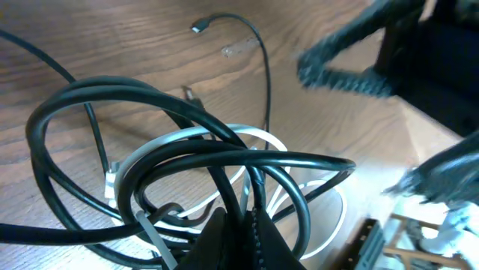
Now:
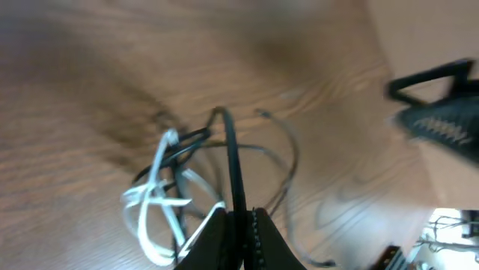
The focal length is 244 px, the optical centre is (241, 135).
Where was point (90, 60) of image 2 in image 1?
out of view
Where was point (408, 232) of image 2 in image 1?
[385, 202]
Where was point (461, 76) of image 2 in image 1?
moved
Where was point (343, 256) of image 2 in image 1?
[315, 243]
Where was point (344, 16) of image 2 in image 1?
out of view
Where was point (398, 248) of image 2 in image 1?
[375, 222]
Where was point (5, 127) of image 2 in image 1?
out of view
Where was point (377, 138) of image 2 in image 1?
[353, 97]
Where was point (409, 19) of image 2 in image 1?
out of view
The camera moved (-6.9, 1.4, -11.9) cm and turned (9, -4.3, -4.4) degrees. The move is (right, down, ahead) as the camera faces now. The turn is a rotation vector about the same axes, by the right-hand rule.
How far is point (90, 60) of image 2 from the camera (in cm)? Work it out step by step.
Match in image 1: out of view, so can't triangulate
Estimated depth ≈ 30.4 cm
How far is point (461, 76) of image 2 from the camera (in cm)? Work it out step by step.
Match in image 1: it moved, so can't triangulate
Estimated depth ≈ 23.8 cm
